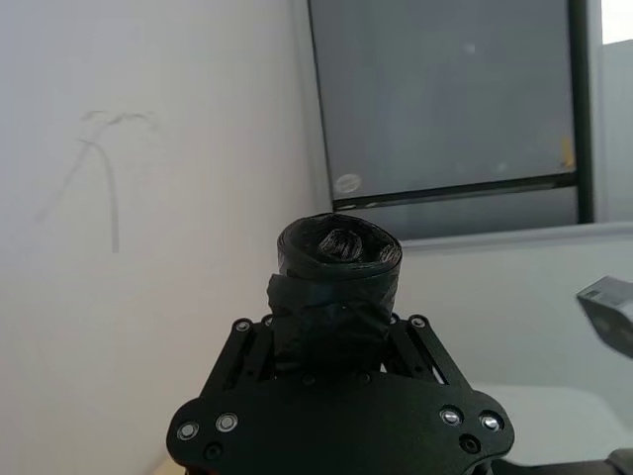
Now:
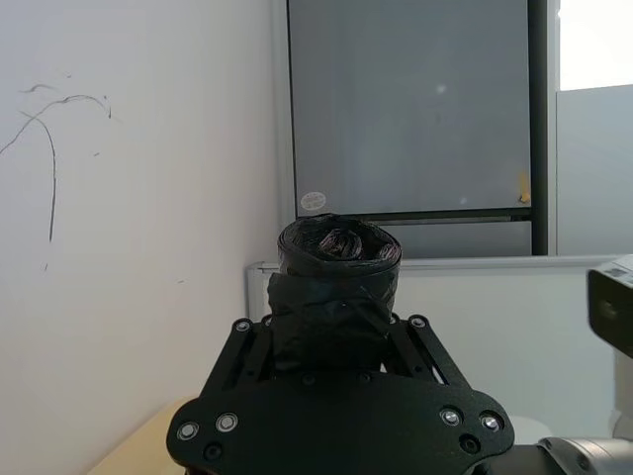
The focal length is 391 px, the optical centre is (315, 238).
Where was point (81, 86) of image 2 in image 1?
[127, 105]
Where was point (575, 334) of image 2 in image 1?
hidden
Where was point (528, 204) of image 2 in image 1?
[572, 169]
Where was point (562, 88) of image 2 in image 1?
[605, 42]
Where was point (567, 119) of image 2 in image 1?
[613, 74]
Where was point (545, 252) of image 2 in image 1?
[591, 218]
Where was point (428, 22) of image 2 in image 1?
out of view
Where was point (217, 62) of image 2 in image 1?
[244, 58]
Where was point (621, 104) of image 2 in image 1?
out of view
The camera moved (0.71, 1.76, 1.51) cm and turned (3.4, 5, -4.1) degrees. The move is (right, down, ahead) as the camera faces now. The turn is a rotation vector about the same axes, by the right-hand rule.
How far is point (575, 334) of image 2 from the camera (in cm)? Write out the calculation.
Same point in image 1: hidden, so can't triangulate
Depth ≈ 69.5 cm
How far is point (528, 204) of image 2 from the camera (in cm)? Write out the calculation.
Same point in image 1: (572, 169)
Lens distortion: small
Corrected for the turn = (572, 169) rotated by (-3.4, -5, 4.1) degrees = (527, 212)
Parallax in y = 212 − 204 = 8 px, too small to triangulate
Depth ≈ 92.2 cm
